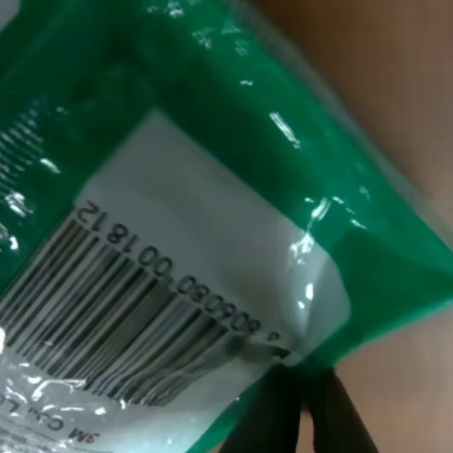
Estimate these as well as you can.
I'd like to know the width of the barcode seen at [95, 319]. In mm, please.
I'd say 36 millimeters.
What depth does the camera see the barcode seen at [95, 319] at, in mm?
Estimated at 84 millimeters.
